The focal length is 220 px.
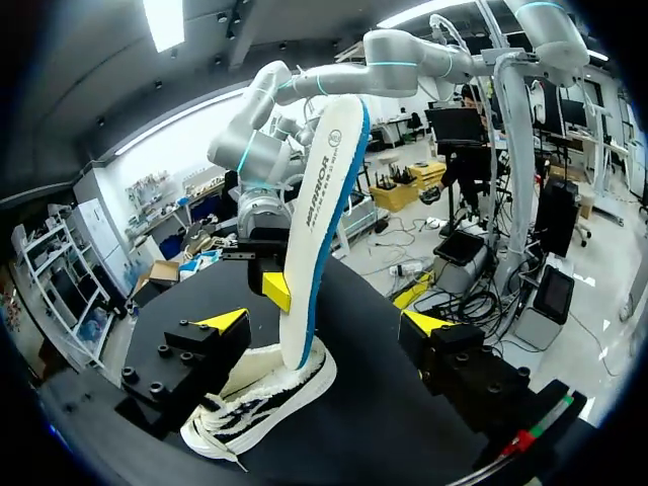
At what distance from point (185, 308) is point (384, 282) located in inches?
47.91

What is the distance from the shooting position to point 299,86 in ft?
1.608

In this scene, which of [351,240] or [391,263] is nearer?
[391,263]

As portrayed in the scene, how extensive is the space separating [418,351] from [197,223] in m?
1.554

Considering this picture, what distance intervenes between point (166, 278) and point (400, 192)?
88.75 inches

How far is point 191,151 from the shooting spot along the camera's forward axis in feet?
11.859

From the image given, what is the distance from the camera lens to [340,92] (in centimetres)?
47.2

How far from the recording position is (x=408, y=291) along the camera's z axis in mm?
1233

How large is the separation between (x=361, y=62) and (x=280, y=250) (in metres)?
6.133

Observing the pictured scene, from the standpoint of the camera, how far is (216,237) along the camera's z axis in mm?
1270

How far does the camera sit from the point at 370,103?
16.160 feet

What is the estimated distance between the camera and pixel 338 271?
44.1 cm

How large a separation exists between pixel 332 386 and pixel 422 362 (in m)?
0.215

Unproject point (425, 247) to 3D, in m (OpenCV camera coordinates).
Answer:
(0.791, 0.080, 1.571)

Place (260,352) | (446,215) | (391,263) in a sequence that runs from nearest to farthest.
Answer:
(260,352), (391,263), (446,215)

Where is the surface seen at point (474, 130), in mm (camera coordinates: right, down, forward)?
(913, -662, 961)

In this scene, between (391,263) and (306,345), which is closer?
(306,345)

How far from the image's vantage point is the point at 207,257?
1139 mm

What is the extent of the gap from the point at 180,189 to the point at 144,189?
921 mm

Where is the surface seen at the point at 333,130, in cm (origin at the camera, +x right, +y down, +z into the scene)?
(0.5, -6.9, 12.6)

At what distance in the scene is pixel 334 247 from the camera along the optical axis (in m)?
1.850

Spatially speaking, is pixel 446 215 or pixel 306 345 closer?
pixel 306 345

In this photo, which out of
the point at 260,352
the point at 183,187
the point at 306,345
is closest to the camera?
the point at 306,345
